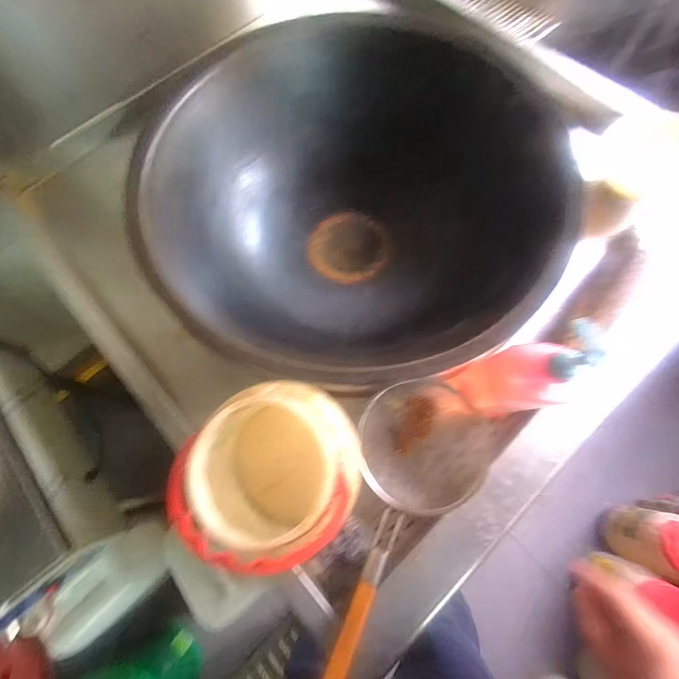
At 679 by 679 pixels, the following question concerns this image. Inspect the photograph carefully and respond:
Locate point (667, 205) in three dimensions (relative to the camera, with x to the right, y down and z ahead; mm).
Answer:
(686, -279, 731)

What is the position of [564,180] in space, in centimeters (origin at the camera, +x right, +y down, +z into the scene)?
(43.2, -30.5, 67.1)

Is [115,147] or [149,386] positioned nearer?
[149,386]

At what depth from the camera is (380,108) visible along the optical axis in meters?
0.841

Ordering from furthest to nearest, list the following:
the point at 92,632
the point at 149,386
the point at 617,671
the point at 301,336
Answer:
the point at 92,632 > the point at 301,336 > the point at 149,386 > the point at 617,671

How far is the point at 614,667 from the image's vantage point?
337 millimetres

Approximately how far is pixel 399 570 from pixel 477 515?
5.28 inches

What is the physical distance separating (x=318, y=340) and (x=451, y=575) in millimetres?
452

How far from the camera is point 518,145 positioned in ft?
2.369

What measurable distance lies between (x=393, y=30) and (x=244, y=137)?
39.3 centimetres

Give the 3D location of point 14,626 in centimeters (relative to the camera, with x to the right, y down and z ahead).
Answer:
(-61.4, 54.3, 62.1)

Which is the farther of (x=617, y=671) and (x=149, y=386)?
(x=149, y=386)

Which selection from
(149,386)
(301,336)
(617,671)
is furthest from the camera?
(301,336)

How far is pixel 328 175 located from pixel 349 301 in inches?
13.98

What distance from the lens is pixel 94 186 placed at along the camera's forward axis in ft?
2.662

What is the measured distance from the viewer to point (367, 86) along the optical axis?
32.35 inches

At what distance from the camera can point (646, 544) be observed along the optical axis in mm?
988

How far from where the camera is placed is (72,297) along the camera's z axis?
579mm

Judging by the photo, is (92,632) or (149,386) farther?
(92,632)

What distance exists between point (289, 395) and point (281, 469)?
21.3cm

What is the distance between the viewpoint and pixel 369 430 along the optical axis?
522mm

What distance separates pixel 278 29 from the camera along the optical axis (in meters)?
0.739

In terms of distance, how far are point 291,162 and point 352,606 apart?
0.928 meters
